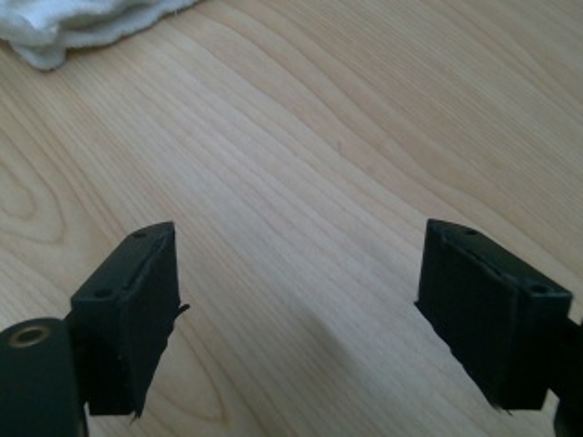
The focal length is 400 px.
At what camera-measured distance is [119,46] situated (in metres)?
0.16

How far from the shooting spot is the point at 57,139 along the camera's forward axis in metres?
0.14

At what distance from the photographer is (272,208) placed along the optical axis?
5.74 inches

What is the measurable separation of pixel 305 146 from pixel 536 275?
4.08 inches

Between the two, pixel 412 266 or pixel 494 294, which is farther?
pixel 412 266

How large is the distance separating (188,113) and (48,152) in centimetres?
5.3

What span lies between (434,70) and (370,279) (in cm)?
11.7

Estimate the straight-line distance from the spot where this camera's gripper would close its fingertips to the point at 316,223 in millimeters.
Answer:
35

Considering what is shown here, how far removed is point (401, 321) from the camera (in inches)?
5.41

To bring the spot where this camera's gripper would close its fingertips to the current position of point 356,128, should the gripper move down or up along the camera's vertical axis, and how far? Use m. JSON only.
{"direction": "up", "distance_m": 0.045}

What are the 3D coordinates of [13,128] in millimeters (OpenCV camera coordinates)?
(-101, -33, 137)

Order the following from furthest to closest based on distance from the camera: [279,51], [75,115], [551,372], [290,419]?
[279,51] → [75,115] → [290,419] → [551,372]

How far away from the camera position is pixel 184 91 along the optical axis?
16.1 cm

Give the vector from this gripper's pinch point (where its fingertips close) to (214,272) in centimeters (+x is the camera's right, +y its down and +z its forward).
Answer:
(-2.8, 1.1, 1.8)

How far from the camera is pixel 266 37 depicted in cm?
18.4

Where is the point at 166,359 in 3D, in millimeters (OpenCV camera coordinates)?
(-37, 42, 116)

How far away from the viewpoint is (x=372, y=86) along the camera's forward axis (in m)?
0.18

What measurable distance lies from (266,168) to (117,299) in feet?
0.32

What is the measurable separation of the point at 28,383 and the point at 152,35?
160mm

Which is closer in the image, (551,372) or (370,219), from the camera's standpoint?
(551,372)

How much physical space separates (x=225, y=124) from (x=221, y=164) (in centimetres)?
1.9

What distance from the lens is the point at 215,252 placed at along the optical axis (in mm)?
134

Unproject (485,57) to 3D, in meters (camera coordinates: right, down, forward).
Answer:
(0.100, -0.083, 0.210)

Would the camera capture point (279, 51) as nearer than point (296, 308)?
No

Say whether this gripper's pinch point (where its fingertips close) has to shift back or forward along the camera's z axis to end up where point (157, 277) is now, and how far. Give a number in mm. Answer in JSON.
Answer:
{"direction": "back", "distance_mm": 32}

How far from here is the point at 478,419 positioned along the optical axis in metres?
0.13

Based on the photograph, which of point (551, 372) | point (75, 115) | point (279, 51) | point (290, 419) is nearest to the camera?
point (551, 372)
